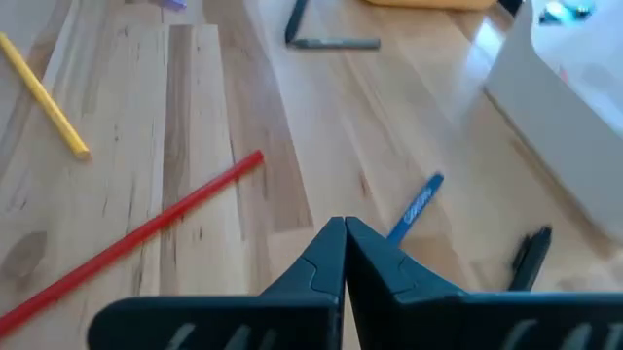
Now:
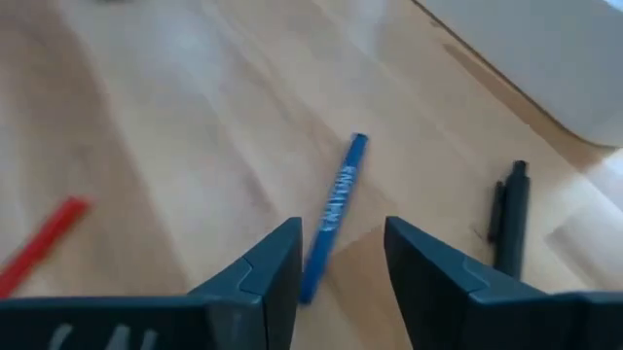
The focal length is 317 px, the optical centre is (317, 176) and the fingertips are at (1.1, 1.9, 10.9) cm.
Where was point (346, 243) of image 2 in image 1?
[415, 236]
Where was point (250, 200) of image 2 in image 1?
[358, 189]
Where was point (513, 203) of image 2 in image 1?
[534, 250]
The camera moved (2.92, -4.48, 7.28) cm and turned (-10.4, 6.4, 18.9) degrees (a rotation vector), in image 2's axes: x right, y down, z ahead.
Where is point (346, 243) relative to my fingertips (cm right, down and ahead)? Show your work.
Match in image 1: (415, 236)
Lens distortion: small
With the camera's turn undone = (415, 236) rotated by (10.4, -6.4, -18.9) degrees = (381, 150)
Disparity in y = 150 − 243 = -93 px
Pixels from centre = 150 − 176 = -26 px
Depth = (focal length × move down − pixels from centre × move ahead) ÷ disparity = (317 × (-4.48) − (-26) × 7.28) ÷ (-93) = (-1420.16 − (-189.28)) ÷ (-93) = -1230.88 ÷ (-93) = 13.2 cm
Right of the camera = (x − centre x) × depth ÷ focal length = (346 − 317) × 13.2 ÷ 317 = 1.2 cm
Down from the camera = (y − centre y) × depth ÷ focal length = (243 − 176) × 13.2 ÷ 317 = 2.8 cm
From the fingertips = (right, down, depth) − fingertips = (1.2, 2.8, 13.2) − (1.1, 1.9, 10.9) = (0.1, 0.9, 2.3) cm
Is that point where the fingertips would close? no
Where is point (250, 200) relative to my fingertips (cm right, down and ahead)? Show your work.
Match in image 1: (358, 189)
Lens distortion: small
With the camera's turn undone = (358, 189) rotated by (10.4, -6.4, -18.9) degrees = (316, 124)
Disparity in y = 124 − 200 = -76 px
Pixels from centre = 124 − 176 = -52 px
Depth = (focal length × move down − pixels from centre × move ahead) ÷ disparity = (317 × (-4.48) − (-52) × 7.28) ÷ (-76) = (-1420.16 − (-378.56)) ÷ (-76) = -1041.6 ÷ (-76) = 13.7 cm
Right of the camera = (x − centre x) × depth ÷ focal length = (250 − 317) × 13.7 ÷ 317 = -2.9 cm
Down from the camera = (y − centre y) × depth ÷ focal length = (200 − 176) × 13.7 ÷ 317 = 1.0 cm
From the fingertips = (right, down, depth) − fingertips = (-2.9, 1.0, 13.7) − (1.1, 1.9, 10.9) = (-4.0, -0.9, 2.8) cm
Is that point where the fingertips would close? no
